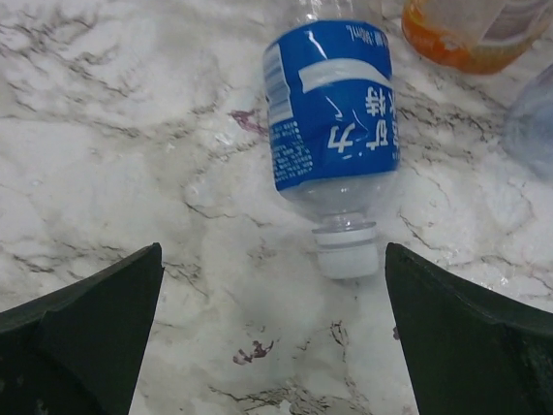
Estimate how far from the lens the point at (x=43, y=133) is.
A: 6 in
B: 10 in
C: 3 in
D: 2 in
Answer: B
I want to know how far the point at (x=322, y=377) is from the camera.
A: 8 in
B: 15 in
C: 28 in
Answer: A
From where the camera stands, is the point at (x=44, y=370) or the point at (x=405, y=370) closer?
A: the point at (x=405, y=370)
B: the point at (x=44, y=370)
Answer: B
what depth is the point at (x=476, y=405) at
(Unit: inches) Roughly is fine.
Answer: 3 in
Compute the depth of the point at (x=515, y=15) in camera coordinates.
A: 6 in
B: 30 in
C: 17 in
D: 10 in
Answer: A
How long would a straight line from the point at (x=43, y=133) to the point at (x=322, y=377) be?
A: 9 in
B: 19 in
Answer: A
